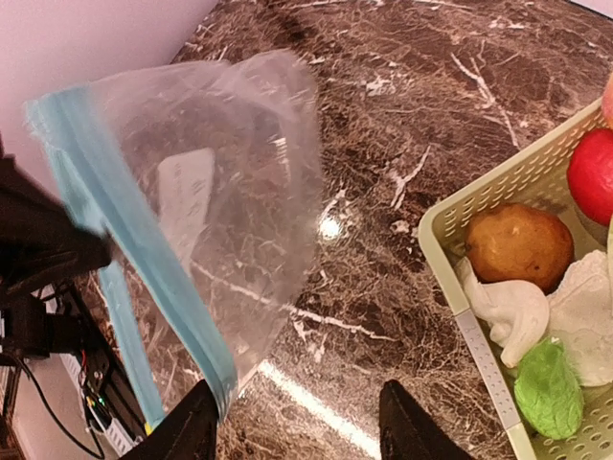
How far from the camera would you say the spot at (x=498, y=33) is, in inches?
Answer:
10.9 in
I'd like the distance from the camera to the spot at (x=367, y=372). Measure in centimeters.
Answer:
26.0 cm
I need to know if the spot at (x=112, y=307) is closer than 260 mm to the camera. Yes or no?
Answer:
yes
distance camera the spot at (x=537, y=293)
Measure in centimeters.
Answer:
16.1 cm
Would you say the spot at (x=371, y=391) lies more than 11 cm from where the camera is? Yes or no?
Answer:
yes
